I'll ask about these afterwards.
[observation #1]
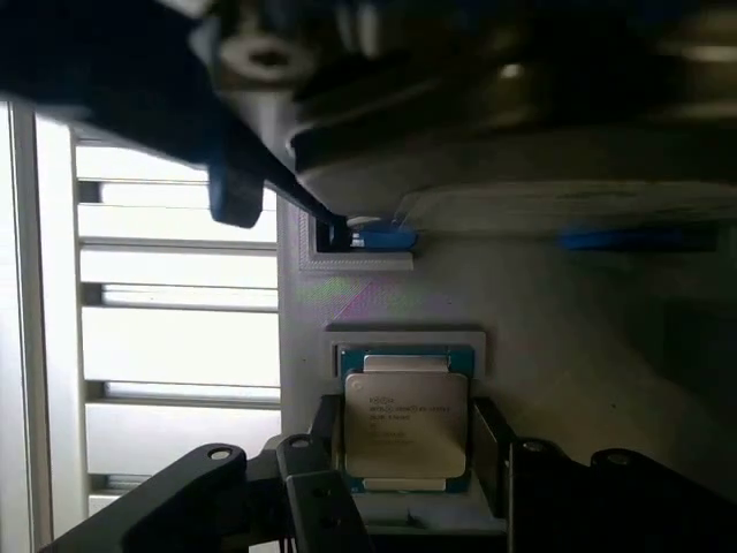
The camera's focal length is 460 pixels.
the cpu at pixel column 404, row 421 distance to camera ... 14.5 cm
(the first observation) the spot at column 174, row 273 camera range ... 17.7 cm
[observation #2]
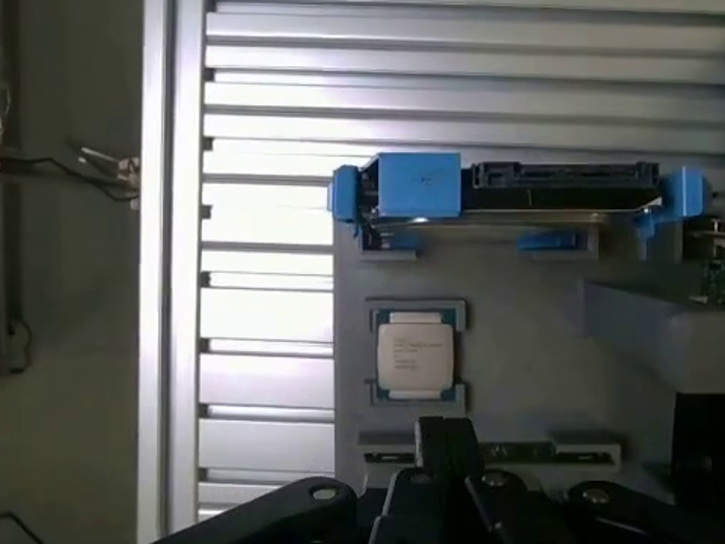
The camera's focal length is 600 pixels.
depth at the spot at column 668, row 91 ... 33.1 cm
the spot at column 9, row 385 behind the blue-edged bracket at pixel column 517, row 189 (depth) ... 104.8 cm
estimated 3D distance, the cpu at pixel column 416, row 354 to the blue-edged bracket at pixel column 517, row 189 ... 16.0 cm
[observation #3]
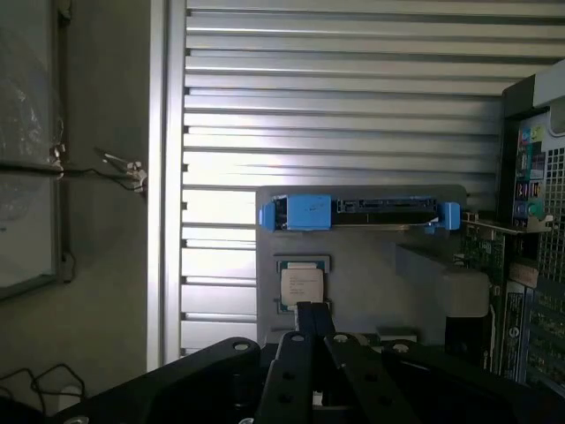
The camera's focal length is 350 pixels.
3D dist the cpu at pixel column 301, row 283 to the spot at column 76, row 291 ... 115.6 cm
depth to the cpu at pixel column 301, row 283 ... 34.8 cm
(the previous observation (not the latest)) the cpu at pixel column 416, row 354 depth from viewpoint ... 32.9 cm
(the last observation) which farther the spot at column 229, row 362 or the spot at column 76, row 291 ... the spot at column 76, row 291
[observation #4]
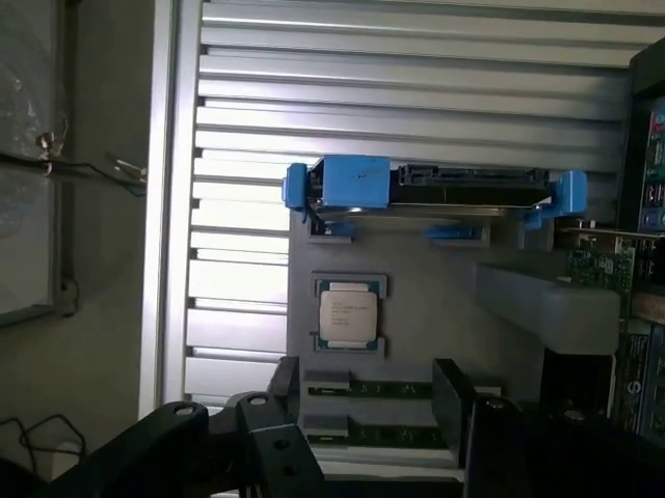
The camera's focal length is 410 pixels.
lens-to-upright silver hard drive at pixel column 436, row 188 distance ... 16.2 cm
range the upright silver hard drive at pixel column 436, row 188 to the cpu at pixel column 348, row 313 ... 16.0 cm
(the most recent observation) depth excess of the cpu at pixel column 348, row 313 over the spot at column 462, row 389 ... 18.6 cm
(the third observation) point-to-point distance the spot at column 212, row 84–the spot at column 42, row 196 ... 100.0 cm
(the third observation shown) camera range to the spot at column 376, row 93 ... 35.7 cm
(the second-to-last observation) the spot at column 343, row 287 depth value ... 36.0 cm
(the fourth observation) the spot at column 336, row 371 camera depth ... 31.7 cm
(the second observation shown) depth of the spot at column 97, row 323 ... 120.6 cm
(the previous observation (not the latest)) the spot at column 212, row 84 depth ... 36.0 cm
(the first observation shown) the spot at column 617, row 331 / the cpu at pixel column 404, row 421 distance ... 8.8 cm
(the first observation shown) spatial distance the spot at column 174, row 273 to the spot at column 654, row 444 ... 19.7 cm
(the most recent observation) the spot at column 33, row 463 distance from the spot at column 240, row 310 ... 133.8 cm
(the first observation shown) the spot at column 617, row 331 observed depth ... 16.7 cm
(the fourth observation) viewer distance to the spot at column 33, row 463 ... 121.0 cm
